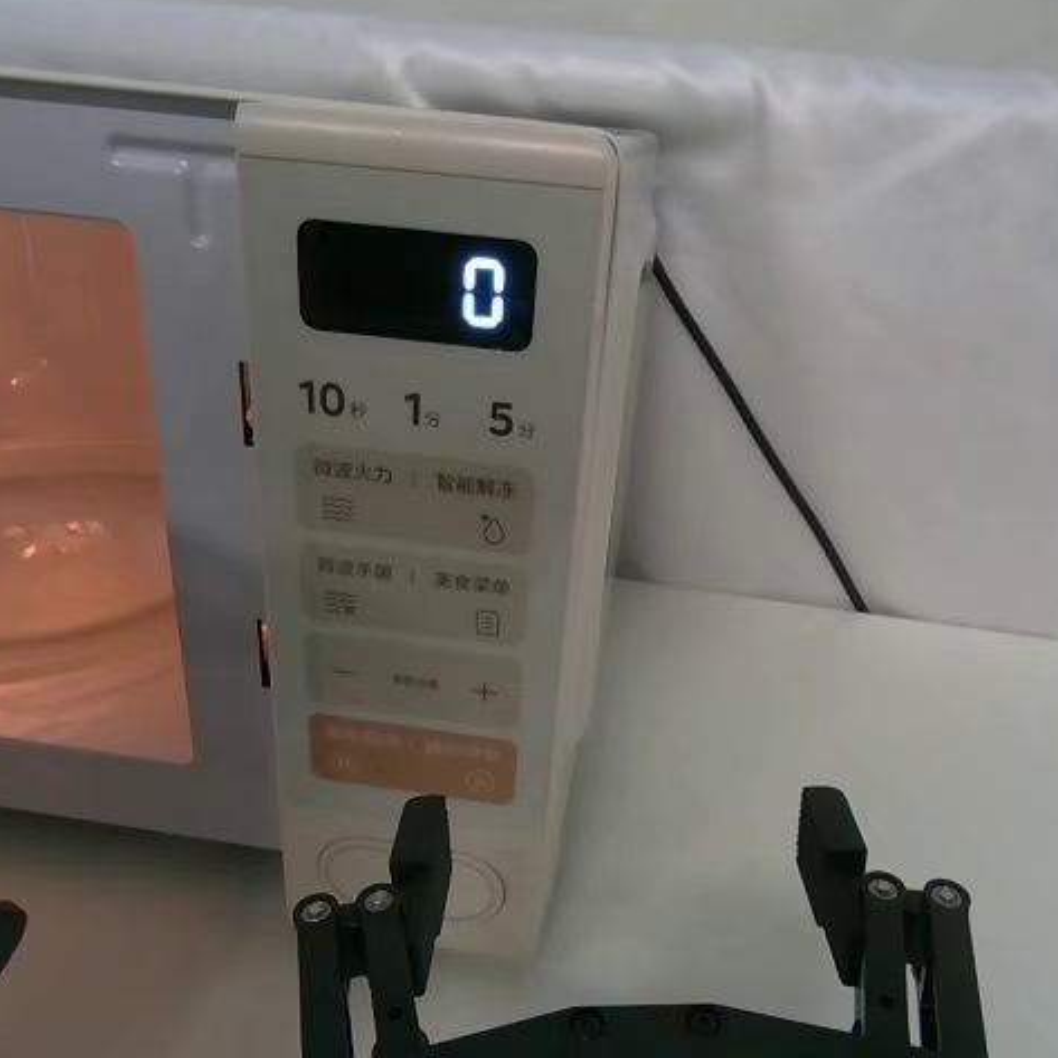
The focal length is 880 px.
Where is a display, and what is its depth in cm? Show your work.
Location: (372, 280)
Endpoints: (298, 273), (532, 297)
Apparent size = sqrt((532 - 298)^2 + (297 - 273)^2) = 235 px
True size ≈ 5.2 cm
Distance = focal length * true size / apparent size = 880 * 5.2 / 235 = 19.5 cm
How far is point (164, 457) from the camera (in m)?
0.215
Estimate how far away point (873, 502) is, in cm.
50.3
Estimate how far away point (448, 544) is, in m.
0.216
